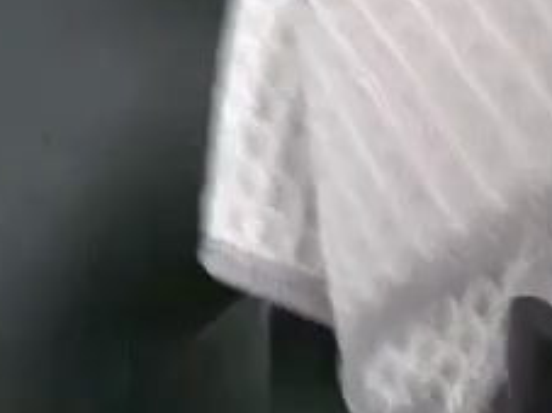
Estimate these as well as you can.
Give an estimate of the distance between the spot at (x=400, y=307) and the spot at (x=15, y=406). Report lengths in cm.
Roughly 7.6 cm.
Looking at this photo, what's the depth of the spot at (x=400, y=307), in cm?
Roughly 14.1 cm.
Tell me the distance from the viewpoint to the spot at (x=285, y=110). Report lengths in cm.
Roughly 14.6 cm.
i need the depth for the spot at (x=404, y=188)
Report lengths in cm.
Roughly 14.3 cm.
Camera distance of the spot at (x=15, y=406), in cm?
Roughly 15.3 cm.
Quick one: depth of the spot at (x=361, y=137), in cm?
Roughly 14.4 cm.
